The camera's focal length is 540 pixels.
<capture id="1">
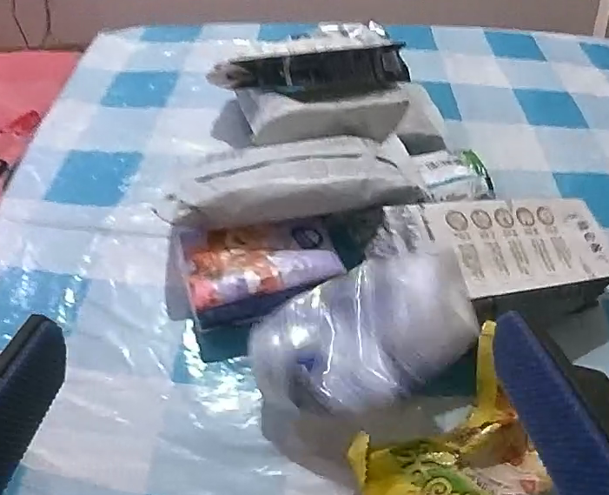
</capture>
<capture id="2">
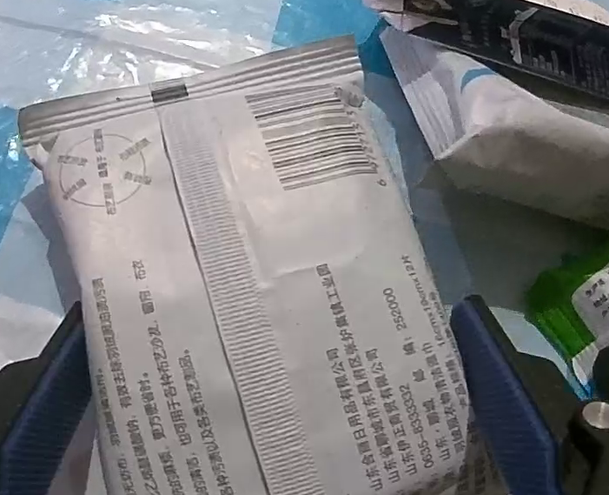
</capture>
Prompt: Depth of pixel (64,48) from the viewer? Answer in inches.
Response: 6.2

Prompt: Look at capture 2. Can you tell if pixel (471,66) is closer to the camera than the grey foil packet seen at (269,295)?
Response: No.

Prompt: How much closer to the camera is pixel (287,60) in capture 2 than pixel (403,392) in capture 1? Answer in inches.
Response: 2.7

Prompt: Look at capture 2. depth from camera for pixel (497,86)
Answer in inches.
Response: 5.4

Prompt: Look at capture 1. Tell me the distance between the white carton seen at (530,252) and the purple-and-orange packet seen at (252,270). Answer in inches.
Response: 5.3

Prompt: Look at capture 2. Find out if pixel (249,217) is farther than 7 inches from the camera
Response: No.

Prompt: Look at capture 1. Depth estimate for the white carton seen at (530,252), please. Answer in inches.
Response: 9.6

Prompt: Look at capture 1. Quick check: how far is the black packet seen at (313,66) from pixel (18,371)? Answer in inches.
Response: 12.4

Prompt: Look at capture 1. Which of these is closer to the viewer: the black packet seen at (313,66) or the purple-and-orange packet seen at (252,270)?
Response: purple-and-orange packet

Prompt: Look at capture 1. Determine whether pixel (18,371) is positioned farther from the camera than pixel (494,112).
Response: No.

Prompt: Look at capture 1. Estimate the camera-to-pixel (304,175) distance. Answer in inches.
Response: 10.4

